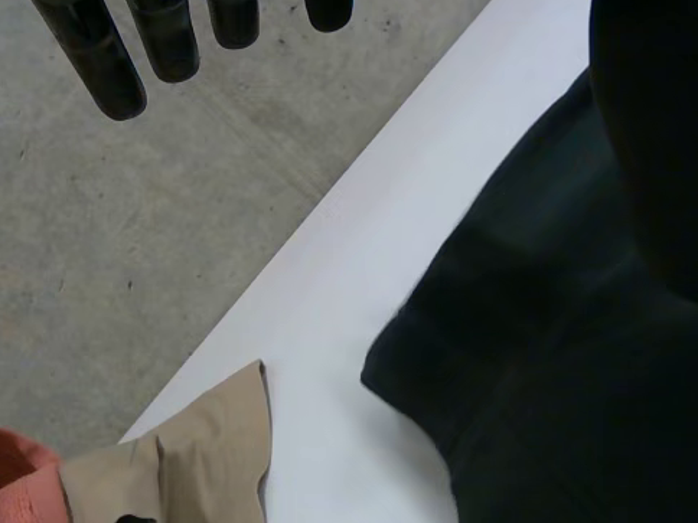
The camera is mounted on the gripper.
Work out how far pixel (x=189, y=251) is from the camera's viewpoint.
61 centimetres
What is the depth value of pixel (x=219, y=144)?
61 centimetres
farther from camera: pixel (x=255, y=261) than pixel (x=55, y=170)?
Yep
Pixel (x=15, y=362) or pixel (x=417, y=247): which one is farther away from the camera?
Pixel (x=15, y=362)
